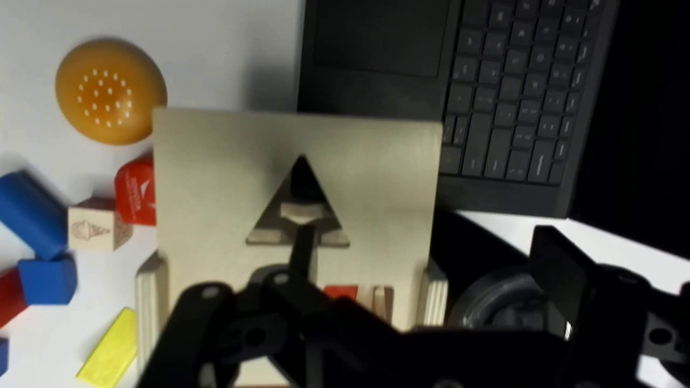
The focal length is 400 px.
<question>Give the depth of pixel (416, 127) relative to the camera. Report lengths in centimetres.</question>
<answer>It's about 17.2 centimetres away.</answer>
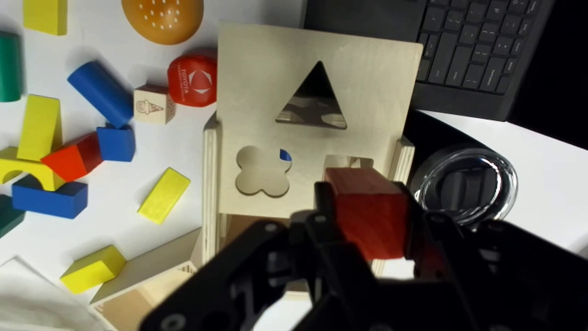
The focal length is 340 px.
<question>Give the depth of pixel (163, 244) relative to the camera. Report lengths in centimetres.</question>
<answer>It's about 40.8 centimetres away.</answer>
